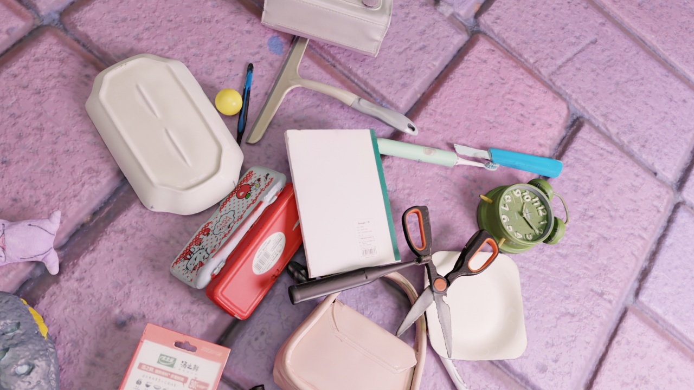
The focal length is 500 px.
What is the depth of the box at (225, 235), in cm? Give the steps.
Opposite edges: (283, 173), (197, 289)
Real size parallel to the image plane: about 20.5 cm
Size in pixels = sqrt((283 - 197)^2 + (289 - 173)^2) = 144 px
Distance from the camera = focal length * real size / size in pixels = 500 * 20.5 / 144 = 71.2 cm
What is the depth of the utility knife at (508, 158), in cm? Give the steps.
Opposite edges: (453, 144), (561, 170)
Real size parallel to the image plane: about 19.2 cm
Size in pixels = sqrt((561 - 453)^2 + (170 - 144)^2) = 111 px
Distance from the camera = focal length * real size / size in pixels = 500 * 19.2 / 111 = 86.5 cm
